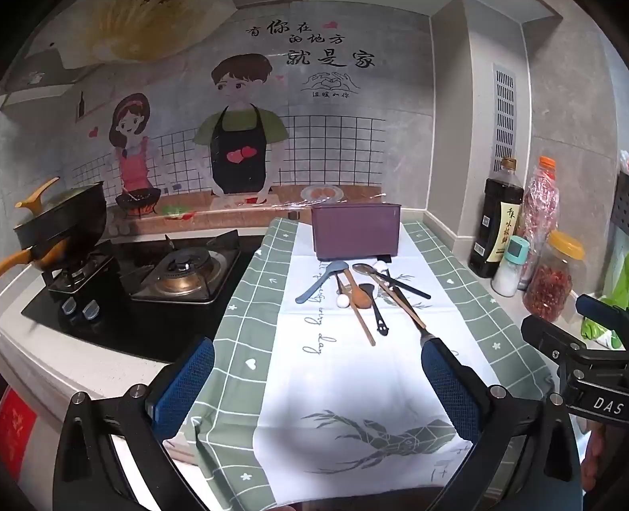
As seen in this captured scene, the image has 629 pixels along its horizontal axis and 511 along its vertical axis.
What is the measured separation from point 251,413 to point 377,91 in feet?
2.348

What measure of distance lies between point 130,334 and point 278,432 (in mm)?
291

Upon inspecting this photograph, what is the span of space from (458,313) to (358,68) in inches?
24.26

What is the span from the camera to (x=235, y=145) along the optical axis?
0.599 m

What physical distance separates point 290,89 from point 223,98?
0.184 meters

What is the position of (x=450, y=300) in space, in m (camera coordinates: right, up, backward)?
(0.243, -0.078, -0.387)

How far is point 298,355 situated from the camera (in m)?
0.299

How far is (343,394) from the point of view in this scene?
0.801ft

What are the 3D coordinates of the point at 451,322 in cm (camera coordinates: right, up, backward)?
(21.6, -10.4, -33.5)

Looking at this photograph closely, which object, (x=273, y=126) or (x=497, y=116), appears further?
(x=273, y=126)

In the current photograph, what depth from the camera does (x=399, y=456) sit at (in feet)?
0.543

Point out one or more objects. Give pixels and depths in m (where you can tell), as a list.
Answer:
- gas stove (172, 271): 0.420 m
- small black spoon (375, 311): 0.368 m
- blue-grey spoon (322, 281): 0.447 m
- purple box (356, 230): 0.488 m
- black pan (62, 220)
- wooden spoon (360, 299): 0.390 m

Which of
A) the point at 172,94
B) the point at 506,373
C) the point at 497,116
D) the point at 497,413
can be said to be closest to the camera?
the point at 497,413

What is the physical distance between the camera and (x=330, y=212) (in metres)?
0.464

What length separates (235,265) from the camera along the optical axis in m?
0.496

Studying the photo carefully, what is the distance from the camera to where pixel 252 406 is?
227 mm

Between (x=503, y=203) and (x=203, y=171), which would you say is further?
(x=203, y=171)

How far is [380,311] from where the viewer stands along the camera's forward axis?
37.0 centimetres
